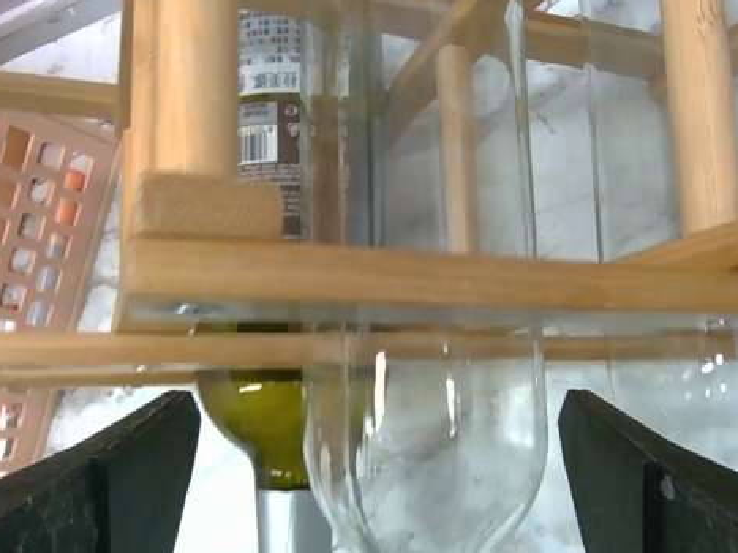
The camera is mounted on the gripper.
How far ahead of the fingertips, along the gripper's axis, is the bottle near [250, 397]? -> 5.2 cm
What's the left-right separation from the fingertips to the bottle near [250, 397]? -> left: 4.9 cm
